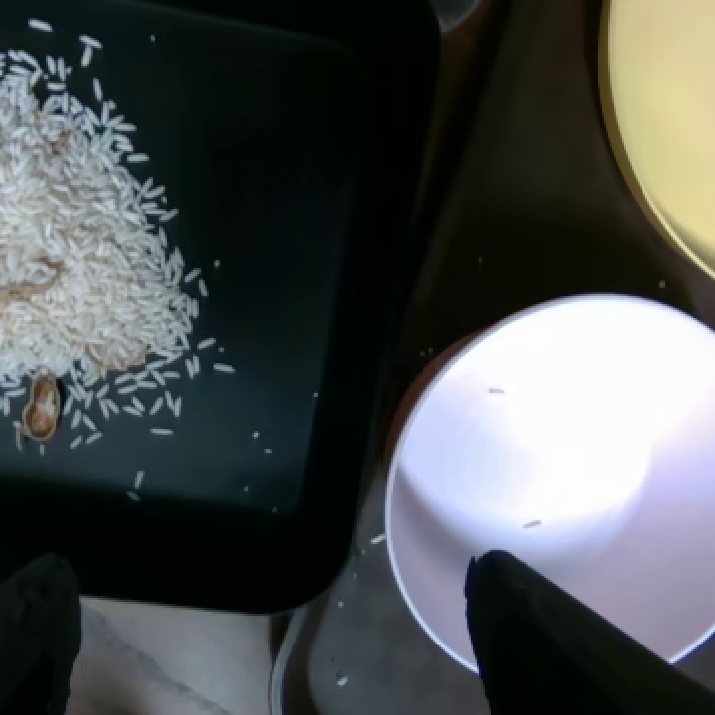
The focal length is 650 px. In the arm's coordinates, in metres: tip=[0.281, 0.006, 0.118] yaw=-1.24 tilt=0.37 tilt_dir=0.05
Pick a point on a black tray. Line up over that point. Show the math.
Black tray: at (271, 92)
Spot straight below the gripper: (227, 419)
Error right in the picture ≈ 0.013 m
Error up in the picture ≈ 0.106 m
Picture right, in the arm's axes = (cos(yaw), sin(yaw)) = (cos(-1.24), sin(-1.24)) = (0.325, -0.946)
Picture up, in the arm's axes = (-sin(yaw), cos(yaw)) = (0.946, 0.325)
Move = error right × picture right + error up × picture up = 0.013 × (0.325, -0.946) + 0.106 × (0.946, 0.325) = (0.105, 0.022) m
Target = tip + move = (0.281, 0.006) + (0.105, 0.022) = (0.386, 0.028) m
Distance to move = √(0.105² + 0.022²) = 0.107 m
Lined up already (within 0.02 m)? 0.107 ≥ 0.02, so no
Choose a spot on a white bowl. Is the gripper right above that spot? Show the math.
White bowl: at (588, 447)
Spot straight below the gripper: (227, 419)
Error right in the picture ≈ 0.128 m
Error up in the picture ≈ -0.011 m
Picture right, in the arm's axes = (cos(yaw), sin(yaw)) = (cos(-1.24), sin(-1.24)) = (0.325, -0.946)
Picture up, in the arm's axes = (-sin(yaw), cos(yaw)) = (0.946, 0.325)
Move = error right × picture right + error up × picture up = 0.128 × (0.325, -0.946) + (-0.011) × (0.946, 0.325) = (0.031, -0.125) m
Target = tip + move = (0.281, 0.006) + (0.031, -0.125) = (0.312, -0.119) m
Distance to move = √(0.031² + (-0.125)²) = 0.129 m
Lined up (within 0.02 m)? 0.129 ≥ 0.02, so no
